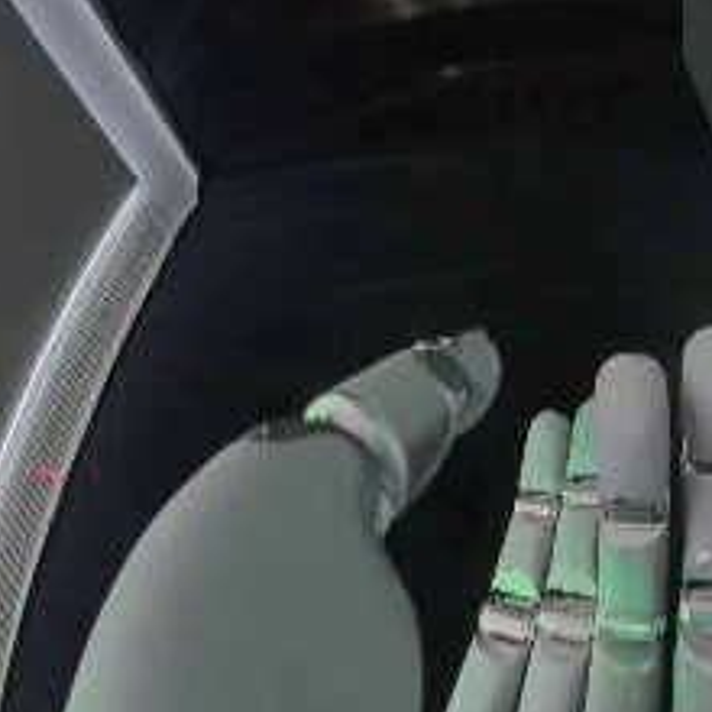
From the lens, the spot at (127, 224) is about 1.61m away.
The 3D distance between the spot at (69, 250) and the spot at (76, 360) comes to 0.33m.
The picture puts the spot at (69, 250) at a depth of 1.44m.
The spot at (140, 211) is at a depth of 1.66m.
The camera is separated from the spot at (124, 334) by 1.52m.
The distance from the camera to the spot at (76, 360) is 1.39m.
